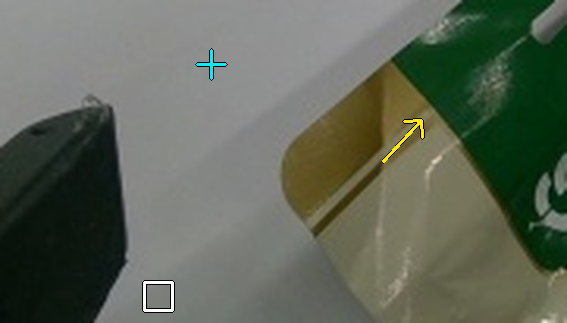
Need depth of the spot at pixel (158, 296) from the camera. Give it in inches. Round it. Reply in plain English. Close to 5 in.
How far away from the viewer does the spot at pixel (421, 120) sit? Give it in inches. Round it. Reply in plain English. Close to 5 in.
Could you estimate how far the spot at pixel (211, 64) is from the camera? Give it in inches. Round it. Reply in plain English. Around 6 in.
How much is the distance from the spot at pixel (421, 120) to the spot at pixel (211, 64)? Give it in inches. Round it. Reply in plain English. 2 in
